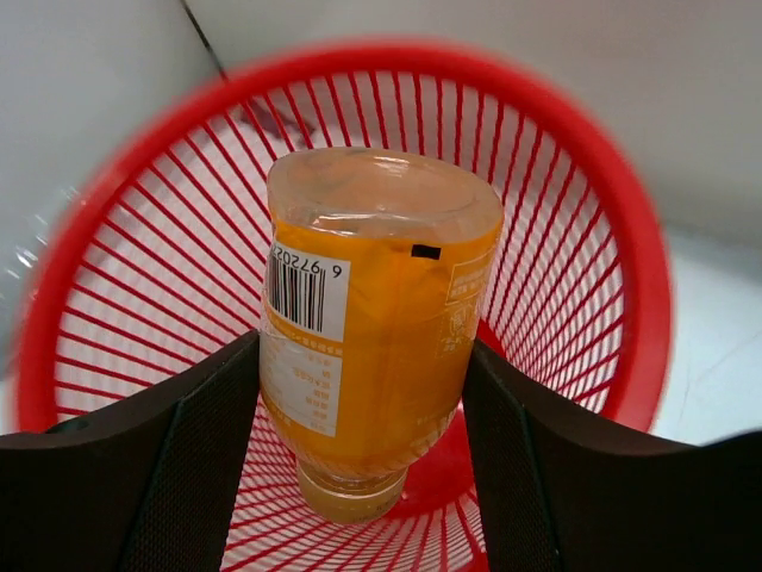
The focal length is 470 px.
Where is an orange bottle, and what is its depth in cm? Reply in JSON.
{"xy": [379, 262], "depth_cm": 9.9}
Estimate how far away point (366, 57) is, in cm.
21.6
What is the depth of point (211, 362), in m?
0.12
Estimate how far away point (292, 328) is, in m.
0.11
